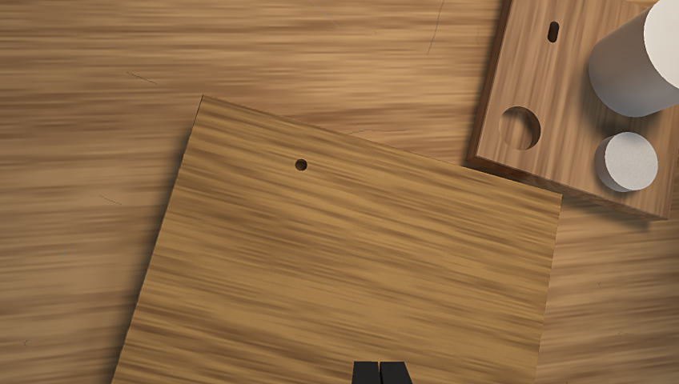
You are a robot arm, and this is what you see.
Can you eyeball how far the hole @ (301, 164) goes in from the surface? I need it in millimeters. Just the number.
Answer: 4
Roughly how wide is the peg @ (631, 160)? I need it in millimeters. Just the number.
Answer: 28
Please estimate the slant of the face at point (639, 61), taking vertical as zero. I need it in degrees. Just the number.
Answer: 0
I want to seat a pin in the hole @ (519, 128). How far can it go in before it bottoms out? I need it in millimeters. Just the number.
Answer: 6
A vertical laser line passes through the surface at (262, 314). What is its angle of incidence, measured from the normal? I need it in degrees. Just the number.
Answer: 0
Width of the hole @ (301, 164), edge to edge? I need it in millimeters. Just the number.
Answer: 5
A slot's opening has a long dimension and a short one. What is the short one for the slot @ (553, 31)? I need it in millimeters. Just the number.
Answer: 5
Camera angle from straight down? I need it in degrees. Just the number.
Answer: 11
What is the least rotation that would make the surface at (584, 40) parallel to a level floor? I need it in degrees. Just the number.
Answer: 0
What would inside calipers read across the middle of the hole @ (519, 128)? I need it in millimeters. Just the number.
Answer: 21
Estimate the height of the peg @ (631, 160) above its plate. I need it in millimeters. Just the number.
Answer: 7
